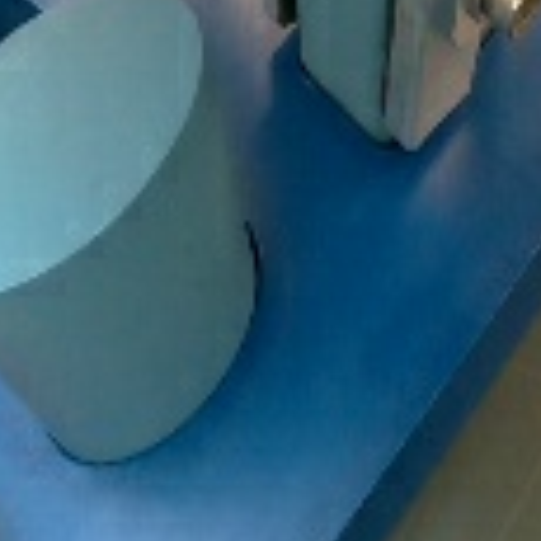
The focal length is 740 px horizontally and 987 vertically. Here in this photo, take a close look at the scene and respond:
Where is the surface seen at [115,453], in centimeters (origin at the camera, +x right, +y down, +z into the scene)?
(-2.6, 2.3, 12.8)

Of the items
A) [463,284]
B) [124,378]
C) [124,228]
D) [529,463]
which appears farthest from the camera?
[529,463]

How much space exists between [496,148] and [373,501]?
0.057 m

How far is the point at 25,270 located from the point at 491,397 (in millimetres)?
121

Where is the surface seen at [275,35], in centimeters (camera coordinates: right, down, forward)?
(0.1, -3.9, 15.8)

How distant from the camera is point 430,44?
12.3 centimetres

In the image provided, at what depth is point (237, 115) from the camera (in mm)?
153

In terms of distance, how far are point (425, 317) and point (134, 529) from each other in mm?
57

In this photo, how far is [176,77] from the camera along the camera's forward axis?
3.77 inches

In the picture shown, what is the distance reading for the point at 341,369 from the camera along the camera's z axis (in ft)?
0.431

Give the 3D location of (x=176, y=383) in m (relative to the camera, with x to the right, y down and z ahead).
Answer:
(-0.015, 0.013, 0.121)

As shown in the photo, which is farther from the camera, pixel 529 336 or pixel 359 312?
pixel 529 336

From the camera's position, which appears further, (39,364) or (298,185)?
(298,185)

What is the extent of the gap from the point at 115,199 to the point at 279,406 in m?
0.051

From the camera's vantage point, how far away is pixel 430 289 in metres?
0.134

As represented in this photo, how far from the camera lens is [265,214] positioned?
0.144m

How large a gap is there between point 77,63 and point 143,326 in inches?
1.13

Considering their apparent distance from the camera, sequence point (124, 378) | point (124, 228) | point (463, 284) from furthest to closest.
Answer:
point (463, 284) → point (124, 378) → point (124, 228)

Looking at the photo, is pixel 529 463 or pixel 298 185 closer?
pixel 298 185

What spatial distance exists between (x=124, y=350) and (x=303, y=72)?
6.8 cm

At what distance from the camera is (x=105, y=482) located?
0.130 m

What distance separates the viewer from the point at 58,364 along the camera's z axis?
10.3cm

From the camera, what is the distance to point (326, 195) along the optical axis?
14.4 cm
